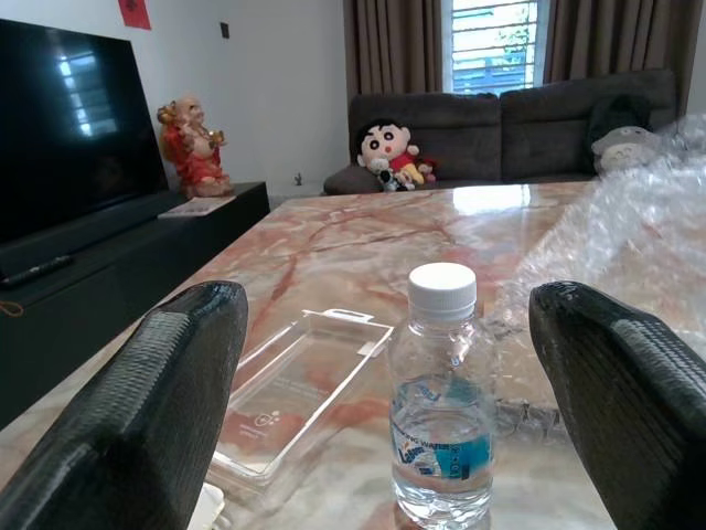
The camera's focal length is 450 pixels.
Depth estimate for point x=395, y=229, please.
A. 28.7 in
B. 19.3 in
A.
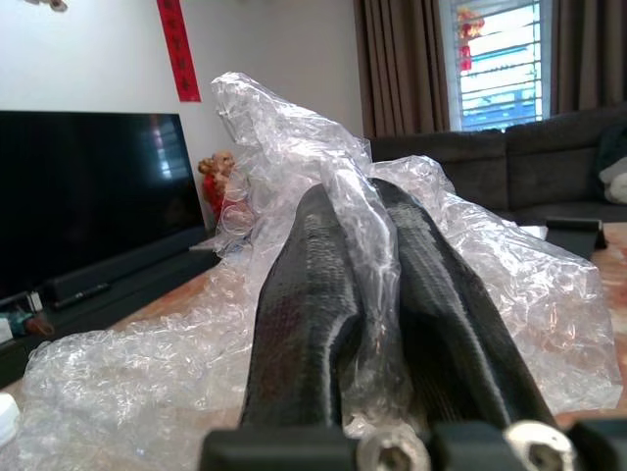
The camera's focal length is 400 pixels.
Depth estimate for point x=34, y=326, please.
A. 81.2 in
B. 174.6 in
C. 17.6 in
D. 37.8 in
D.
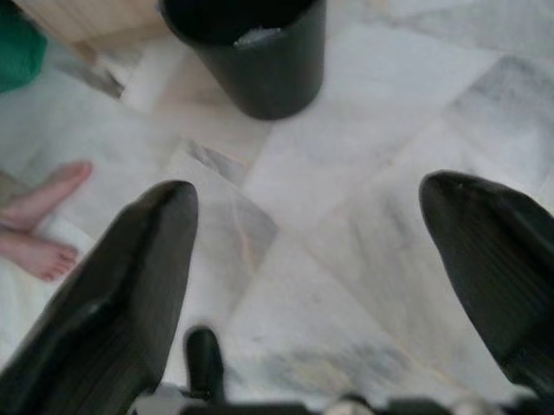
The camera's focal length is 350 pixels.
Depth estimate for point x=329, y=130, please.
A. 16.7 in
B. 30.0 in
B.
